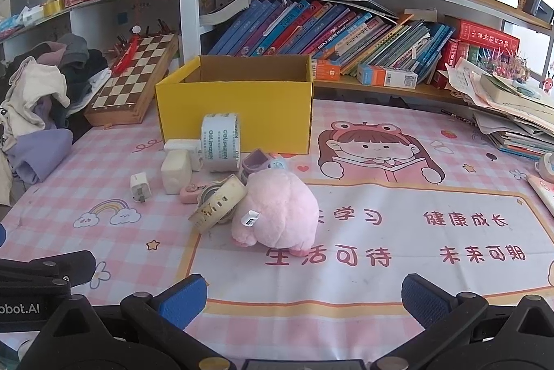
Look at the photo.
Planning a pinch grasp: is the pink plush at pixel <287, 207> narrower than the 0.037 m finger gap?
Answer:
no
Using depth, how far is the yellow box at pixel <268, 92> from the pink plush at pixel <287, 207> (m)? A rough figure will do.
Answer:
It's about 0.22 m.
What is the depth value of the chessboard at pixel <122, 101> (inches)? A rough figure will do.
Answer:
Around 21 in.
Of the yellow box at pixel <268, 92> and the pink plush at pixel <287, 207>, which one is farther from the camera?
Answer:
The yellow box, I'd say.
